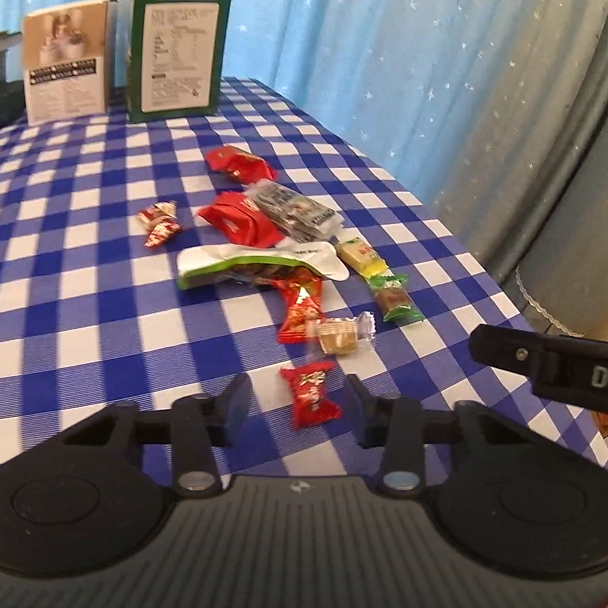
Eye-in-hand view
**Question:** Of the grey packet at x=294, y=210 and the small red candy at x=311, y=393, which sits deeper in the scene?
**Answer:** The grey packet.

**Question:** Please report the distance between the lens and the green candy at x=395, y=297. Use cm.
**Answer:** Roughly 24.4 cm.

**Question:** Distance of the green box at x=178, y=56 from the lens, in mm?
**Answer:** Roughly 350 mm.

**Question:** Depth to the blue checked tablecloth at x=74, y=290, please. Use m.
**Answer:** Roughly 0.207 m.

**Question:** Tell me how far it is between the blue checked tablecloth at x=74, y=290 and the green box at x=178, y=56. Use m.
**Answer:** Roughly 0.334 m.

